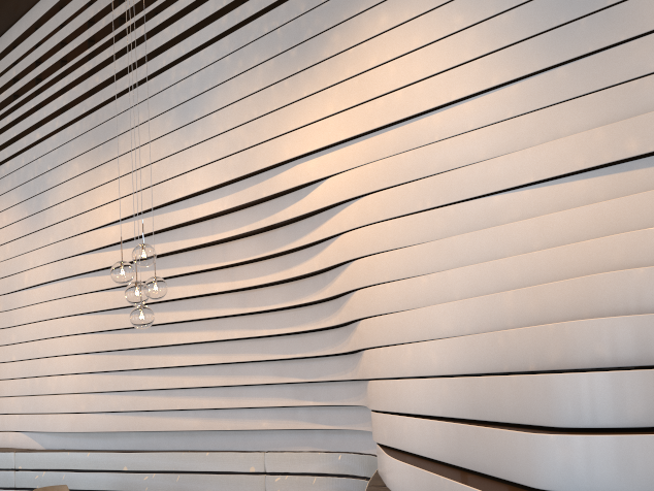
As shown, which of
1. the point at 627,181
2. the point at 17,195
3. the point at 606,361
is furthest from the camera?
the point at 17,195

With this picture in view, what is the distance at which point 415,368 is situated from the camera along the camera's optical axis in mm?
4621

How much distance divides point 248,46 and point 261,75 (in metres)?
0.28

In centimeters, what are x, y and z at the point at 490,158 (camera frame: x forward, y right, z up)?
(475, 82, 44)

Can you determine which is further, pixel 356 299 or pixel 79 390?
pixel 79 390

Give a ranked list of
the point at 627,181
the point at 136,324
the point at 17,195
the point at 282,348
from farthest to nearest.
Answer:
the point at 17,195, the point at 282,348, the point at 136,324, the point at 627,181

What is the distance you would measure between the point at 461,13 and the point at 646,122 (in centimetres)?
129

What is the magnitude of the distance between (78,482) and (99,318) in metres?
1.52

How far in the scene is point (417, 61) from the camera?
5152 mm

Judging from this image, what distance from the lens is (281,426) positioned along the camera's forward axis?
7.01 meters

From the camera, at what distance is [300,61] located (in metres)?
5.90

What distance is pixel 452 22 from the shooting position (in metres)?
4.98

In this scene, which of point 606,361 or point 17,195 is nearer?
point 606,361

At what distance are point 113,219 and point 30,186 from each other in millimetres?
1805

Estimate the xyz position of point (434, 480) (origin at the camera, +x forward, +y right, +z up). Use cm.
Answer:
(347, 41, -89)

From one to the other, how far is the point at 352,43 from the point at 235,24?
1.25 metres

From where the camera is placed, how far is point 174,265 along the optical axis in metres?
7.22

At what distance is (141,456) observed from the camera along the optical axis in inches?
303

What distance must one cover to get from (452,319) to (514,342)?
2.58ft

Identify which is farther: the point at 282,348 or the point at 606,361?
the point at 282,348

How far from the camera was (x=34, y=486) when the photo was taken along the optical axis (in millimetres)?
8269

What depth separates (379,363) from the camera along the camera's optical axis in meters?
5.11

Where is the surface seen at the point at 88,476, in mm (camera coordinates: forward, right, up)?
(7963, -2153, -2083)
